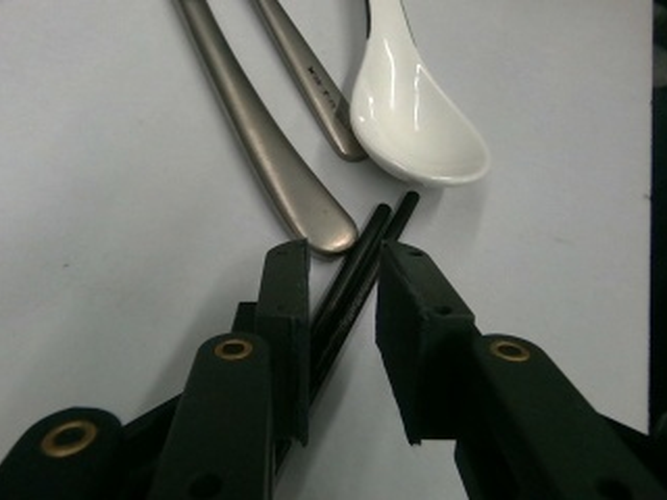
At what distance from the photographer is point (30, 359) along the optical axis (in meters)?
0.106

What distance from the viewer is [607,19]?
0.215 meters

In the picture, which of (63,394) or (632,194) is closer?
(63,394)

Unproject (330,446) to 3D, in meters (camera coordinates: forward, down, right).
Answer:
(0.114, 0.050, -0.001)

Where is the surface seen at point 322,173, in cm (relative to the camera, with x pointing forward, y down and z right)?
(14.6, -2.4, -0.4)

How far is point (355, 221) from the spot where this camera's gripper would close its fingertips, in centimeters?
2.9

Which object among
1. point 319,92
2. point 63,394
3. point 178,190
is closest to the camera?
point 63,394

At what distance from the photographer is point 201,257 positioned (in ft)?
0.414

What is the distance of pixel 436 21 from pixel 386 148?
0.093m

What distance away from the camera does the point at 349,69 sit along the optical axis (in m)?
0.167

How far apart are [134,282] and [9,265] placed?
0.107 ft

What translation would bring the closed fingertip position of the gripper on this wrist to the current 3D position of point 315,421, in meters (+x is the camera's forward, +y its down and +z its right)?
(0.001, 0.036, -0.007)

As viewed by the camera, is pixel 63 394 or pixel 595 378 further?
pixel 595 378

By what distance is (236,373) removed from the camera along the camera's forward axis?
0.062 m

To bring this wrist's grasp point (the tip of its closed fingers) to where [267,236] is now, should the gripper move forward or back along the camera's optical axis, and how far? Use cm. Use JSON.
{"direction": "forward", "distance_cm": 2.0}

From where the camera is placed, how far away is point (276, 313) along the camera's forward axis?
7.3cm

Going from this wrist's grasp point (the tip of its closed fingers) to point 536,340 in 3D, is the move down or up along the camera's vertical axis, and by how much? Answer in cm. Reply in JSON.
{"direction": "down", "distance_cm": 2.0}

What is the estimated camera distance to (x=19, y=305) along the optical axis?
11.0cm

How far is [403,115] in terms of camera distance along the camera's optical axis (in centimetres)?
14.8

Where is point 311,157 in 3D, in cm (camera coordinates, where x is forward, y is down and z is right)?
(14.8, -3.0, -0.7)

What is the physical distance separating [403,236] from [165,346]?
7.7 centimetres

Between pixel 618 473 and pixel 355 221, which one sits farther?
pixel 355 221

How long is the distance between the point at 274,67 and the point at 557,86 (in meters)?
0.116

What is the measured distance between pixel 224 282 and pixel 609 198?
140 mm

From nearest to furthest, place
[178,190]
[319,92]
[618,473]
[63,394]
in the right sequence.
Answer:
1. [618,473]
2. [63,394]
3. [178,190]
4. [319,92]

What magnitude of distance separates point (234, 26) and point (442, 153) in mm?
91

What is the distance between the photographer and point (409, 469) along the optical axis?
0.115 meters
